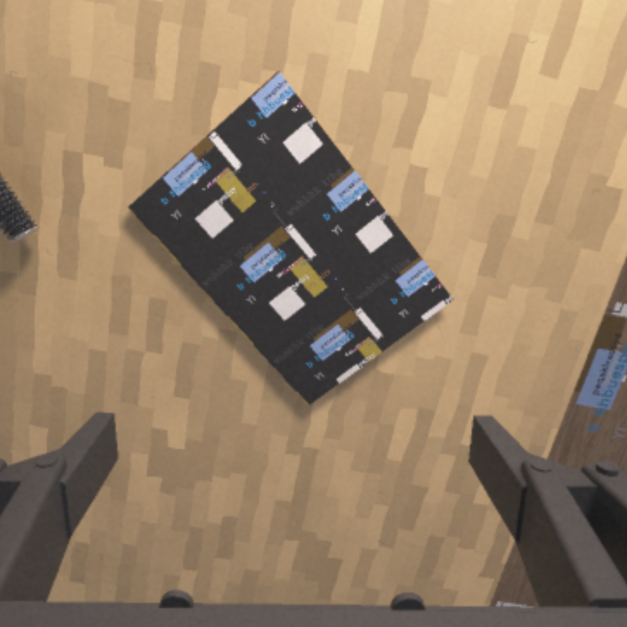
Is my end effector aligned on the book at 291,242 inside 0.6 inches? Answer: No
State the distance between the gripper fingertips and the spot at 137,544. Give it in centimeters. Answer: The straight-line distance between the gripper tips and the spot at 137,544 is 31.8 centimeters.
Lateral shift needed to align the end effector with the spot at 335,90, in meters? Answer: The off-center distance of the spot at 335,90 from the gripper centerline is 0.024 meters to the right.
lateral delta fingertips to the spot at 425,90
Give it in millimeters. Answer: The lateral shift required before the jaws line up with the spot at 425,90 is 77 millimeters to the right.
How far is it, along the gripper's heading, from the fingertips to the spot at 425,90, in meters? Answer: The remaining forward travel before the fingers are even with the spot at 425,90 is 0.196 meters.
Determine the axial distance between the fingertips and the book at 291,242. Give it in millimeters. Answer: The approach depth from the fingertips to the book at 291,242 is about 188 millimeters.
